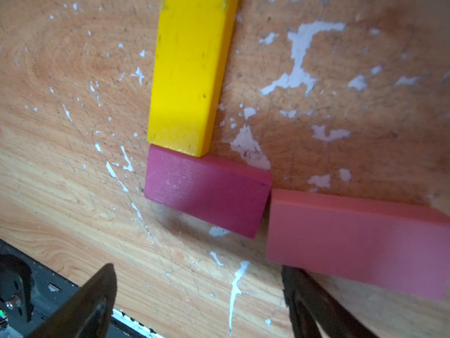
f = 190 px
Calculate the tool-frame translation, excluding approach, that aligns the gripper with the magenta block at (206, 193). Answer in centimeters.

Right by 0.3 cm; up by 3.7 cm

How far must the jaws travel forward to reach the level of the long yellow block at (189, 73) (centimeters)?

2.6 cm

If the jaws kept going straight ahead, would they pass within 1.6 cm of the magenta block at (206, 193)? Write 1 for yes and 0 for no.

0

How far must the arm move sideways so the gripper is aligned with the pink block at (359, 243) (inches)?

Right by 2.4 in

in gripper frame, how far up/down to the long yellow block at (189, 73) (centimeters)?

Up by 8.4 cm

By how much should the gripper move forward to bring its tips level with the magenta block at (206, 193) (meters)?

0.012 m

